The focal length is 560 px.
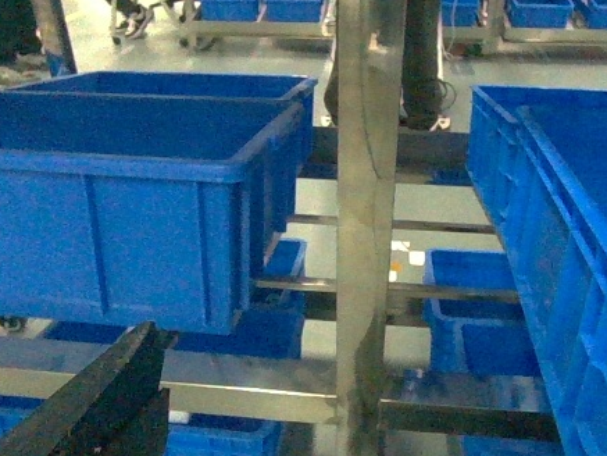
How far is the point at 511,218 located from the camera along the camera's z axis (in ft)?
2.130

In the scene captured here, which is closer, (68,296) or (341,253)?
(341,253)

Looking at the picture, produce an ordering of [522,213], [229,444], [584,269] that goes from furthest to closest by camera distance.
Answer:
[229,444]
[522,213]
[584,269]

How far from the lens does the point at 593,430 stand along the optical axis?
375mm

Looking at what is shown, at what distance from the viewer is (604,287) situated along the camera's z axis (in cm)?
33.9

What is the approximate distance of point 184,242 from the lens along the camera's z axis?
20.04 inches

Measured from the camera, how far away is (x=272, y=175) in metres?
0.634

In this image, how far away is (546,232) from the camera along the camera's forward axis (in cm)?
50.6

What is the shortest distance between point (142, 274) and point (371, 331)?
0.222 metres

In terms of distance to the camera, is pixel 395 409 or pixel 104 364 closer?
pixel 104 364

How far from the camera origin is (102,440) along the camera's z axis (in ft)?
0.271

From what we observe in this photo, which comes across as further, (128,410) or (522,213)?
(522,213)

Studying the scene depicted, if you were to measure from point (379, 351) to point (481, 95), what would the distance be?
58.5cm

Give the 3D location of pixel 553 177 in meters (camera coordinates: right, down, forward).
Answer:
(0.228, -0.046, 0.496)

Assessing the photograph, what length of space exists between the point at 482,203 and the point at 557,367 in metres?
0.417

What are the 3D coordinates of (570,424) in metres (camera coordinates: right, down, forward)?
(0.193, 0.143, 0.401)

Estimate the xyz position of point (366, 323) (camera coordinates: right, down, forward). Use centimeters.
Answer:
(4.9, 7.3, 43.8)

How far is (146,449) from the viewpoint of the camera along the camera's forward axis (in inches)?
3.82

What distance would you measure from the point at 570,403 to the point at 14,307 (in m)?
0.504

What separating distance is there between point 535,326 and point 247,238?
0.276m

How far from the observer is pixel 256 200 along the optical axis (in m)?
0.570

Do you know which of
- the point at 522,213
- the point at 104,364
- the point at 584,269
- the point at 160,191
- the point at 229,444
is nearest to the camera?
the point at 104,364

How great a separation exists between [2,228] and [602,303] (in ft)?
1.654
